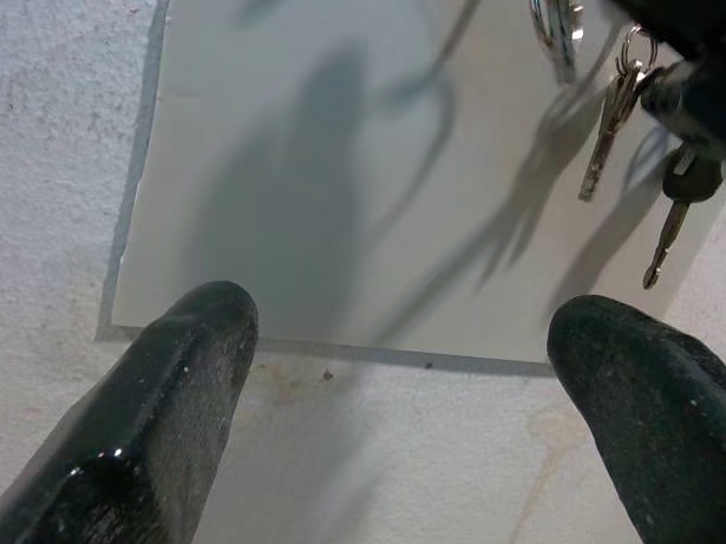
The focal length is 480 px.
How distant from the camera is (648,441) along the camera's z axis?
0.071 m

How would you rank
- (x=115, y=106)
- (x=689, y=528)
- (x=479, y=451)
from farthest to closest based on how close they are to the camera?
1. (x=479, y=451)
2. (x=115, y=106)
3. (x=689, y=528)

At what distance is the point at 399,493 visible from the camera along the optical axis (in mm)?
285

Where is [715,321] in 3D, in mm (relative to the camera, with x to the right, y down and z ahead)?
(252, 35, 333)

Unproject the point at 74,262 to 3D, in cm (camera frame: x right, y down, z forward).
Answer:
(-10.4, -0.3, 17.3)

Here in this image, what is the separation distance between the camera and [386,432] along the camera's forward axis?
0.856 ft

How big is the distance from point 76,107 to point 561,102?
192mm

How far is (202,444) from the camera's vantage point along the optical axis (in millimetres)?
74

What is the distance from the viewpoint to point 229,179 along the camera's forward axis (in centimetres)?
17.7

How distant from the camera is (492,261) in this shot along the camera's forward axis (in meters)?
0.234

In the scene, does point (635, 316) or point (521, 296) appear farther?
point (521, 296)

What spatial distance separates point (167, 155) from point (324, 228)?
2.55 inches

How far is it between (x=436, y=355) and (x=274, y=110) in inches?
5.78

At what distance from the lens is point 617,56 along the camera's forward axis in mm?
211

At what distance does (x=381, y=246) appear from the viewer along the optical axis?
210 millimetres

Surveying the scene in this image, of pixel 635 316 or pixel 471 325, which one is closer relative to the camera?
pixel 635 316

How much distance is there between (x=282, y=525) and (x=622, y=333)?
23.9cm

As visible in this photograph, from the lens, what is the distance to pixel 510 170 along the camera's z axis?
0.710 feet

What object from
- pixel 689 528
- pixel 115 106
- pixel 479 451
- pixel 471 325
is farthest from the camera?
pixel 479 451

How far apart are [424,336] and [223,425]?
165mm

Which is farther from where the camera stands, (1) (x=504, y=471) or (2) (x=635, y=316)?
(1) (x=504, y=471)

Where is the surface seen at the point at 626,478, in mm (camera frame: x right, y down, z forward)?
(44, 34, 78)

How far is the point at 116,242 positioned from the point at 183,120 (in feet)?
0.167
